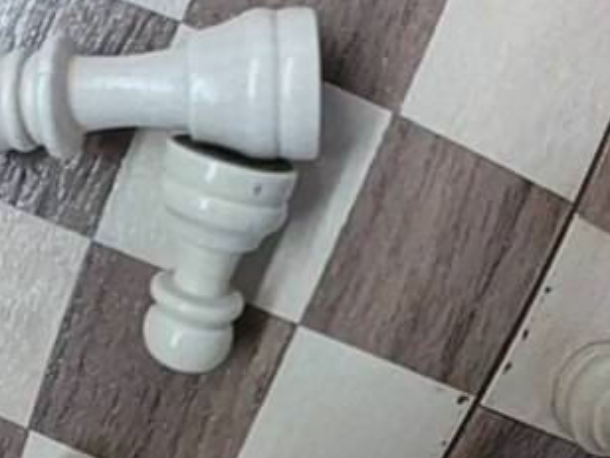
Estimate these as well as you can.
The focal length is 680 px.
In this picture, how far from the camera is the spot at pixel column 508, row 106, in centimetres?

Around 8.7 cm.

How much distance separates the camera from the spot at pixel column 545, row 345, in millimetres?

The spot at pixel column 545, row 345 sits about 93 mm away.

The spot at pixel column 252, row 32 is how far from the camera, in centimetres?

It's roughly 6.9 cm from the lens.

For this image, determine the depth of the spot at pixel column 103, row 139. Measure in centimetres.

Roughly 8.5 cm from the viewpoint.

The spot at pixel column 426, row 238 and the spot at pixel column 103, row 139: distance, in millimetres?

Close to 44 mm.

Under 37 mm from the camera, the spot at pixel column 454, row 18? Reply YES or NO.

NO

